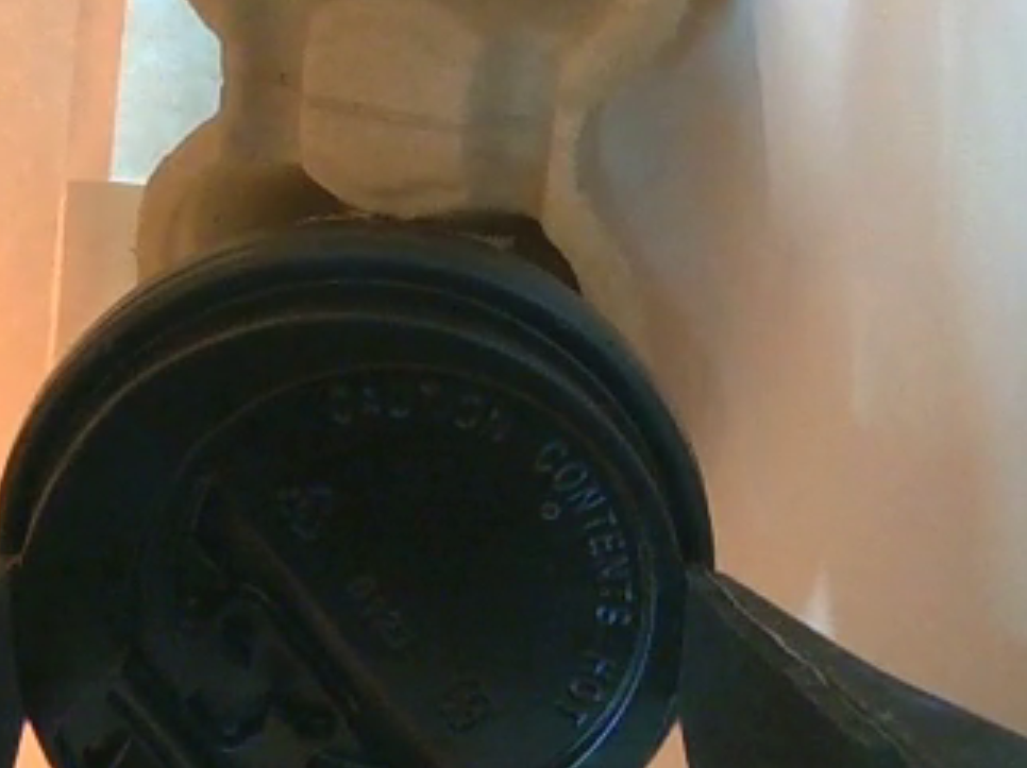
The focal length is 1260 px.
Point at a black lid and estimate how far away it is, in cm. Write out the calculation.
Pixel: (358, 517)
Edges: (35, 728), (665, 413)
Apparent size = √((665 − 35)² + (728 − 413)²) = 704 px
Real size ≈ 7.9 cm
Distance from the camera = focal length × real size / apparent size = 1260 × 7.9 / 704 = 14.1 cm
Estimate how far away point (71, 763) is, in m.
0.141
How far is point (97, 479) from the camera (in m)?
0.135
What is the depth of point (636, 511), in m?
0.138
